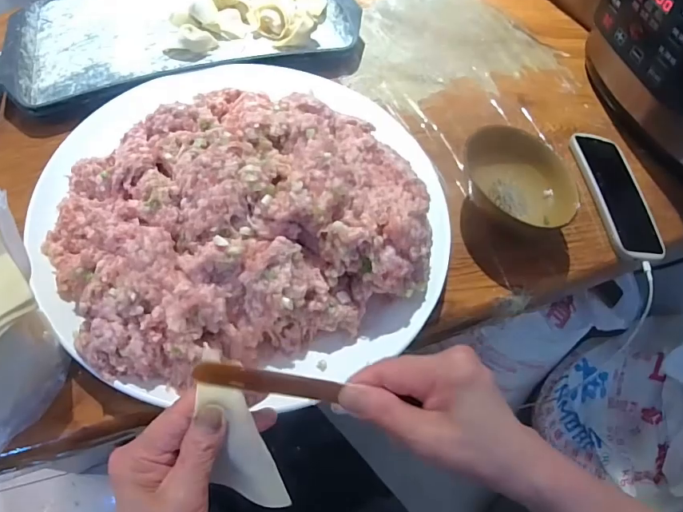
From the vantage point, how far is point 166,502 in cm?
21.4

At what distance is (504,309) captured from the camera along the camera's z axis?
423mm

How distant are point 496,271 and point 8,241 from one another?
0.392m

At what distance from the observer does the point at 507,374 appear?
0.911m

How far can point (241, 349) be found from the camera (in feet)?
1.077

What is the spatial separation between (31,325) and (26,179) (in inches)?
8.55

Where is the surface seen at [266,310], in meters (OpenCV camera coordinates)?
(-0.049, 0.035, 0.315)

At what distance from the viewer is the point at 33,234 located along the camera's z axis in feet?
1.161

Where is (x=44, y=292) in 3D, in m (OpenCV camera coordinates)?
(-0.225, 0.020, 0.327)

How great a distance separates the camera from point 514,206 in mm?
450

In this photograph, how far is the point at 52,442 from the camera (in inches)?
11.67

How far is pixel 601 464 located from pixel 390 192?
0.829m

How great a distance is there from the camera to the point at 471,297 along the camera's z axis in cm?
41.6

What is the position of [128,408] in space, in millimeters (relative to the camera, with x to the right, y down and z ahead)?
(-154, 109, 321)

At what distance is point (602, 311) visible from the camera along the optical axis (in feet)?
2.669

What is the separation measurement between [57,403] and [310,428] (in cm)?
24.5

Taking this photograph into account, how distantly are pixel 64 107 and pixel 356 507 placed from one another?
19.84 inches
